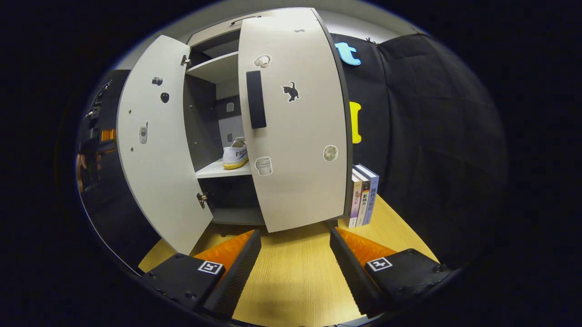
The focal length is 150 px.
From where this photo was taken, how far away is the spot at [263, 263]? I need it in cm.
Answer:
Close to 37.0 cm.
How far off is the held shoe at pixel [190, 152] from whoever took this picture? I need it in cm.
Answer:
I can't see the held shoe here.
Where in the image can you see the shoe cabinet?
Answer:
[213, 68]
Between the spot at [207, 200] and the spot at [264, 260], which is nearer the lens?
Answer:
The spot at [264, 260] is closer to the camera.
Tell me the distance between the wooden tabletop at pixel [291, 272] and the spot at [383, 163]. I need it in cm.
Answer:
They're about 99.7 cm apart.
